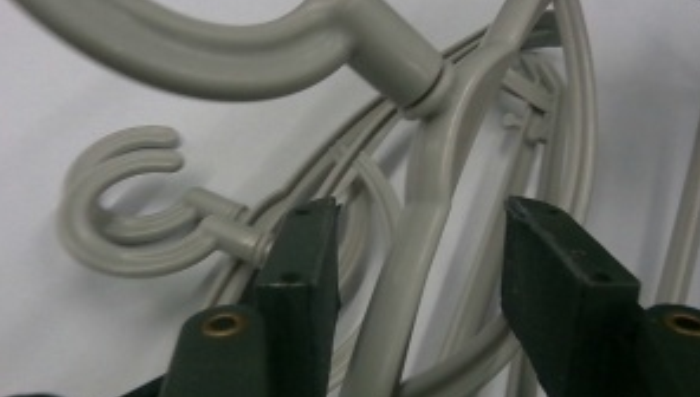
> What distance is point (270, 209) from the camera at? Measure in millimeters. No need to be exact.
Approx. 229 millimetres.
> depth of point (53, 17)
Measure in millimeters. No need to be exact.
Approx. 71 millimetres.
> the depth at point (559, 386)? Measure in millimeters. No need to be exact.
Approx. 77 millimetres.
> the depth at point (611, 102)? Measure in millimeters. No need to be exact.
Approx. 312 millimetres.
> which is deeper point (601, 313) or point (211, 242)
Point (211, 242).
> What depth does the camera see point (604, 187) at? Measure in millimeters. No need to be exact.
Approx. 270 millimetres.
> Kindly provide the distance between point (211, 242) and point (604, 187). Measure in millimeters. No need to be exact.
Approx. 205 millimetres.
